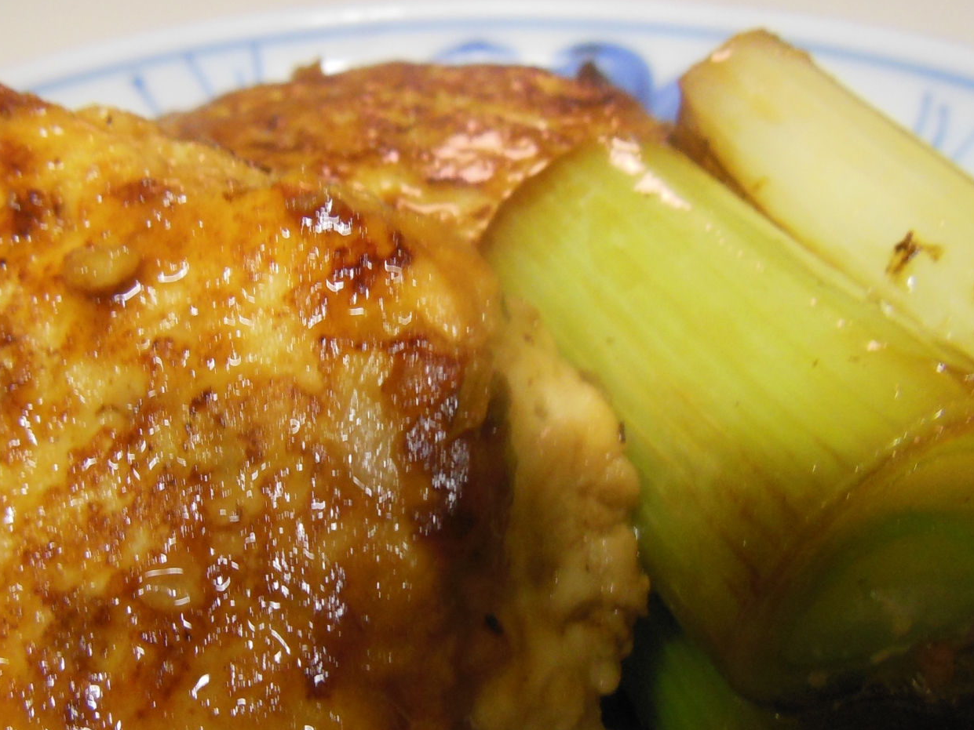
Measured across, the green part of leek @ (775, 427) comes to 2.6 centimeters.
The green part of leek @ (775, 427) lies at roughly 9.8 centimeters from the camera.
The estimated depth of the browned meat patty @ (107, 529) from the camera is 9.3 centimeters.
